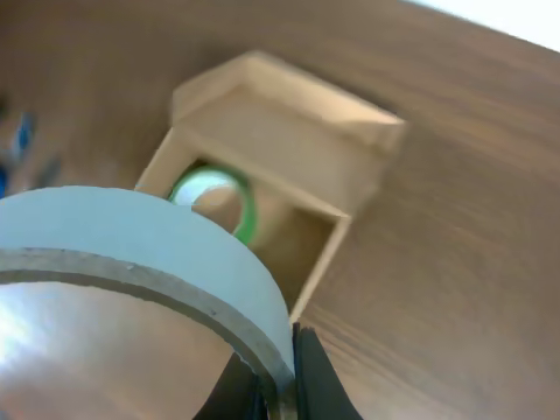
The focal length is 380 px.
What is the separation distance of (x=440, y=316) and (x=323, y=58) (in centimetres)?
32.7

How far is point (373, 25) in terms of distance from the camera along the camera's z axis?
18.28 inches

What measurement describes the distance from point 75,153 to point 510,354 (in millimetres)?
555

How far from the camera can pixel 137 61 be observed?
50.0 centimetres

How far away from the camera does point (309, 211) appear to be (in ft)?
1.421

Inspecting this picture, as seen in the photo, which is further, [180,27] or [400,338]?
[180,27]

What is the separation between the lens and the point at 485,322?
0.389 metres

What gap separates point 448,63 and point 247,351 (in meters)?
0.467

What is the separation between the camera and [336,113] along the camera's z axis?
1.356 ft

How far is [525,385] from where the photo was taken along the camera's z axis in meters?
0.374

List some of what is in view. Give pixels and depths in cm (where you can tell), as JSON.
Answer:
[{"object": "clear tape roll", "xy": [104, 238]}, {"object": "box", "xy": [349, 121], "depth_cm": 41.5}]

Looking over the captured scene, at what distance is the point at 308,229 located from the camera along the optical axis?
43.0 centimetres

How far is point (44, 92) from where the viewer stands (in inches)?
20.10

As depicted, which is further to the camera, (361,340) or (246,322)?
(361,340)

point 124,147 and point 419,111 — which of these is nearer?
point 419,111

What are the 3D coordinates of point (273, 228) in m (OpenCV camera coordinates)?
(-0.007, 0.021, 0.436)

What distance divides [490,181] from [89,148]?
1.592 feet

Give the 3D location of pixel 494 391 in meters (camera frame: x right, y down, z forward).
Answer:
(0.216, 0.183, 0.377)
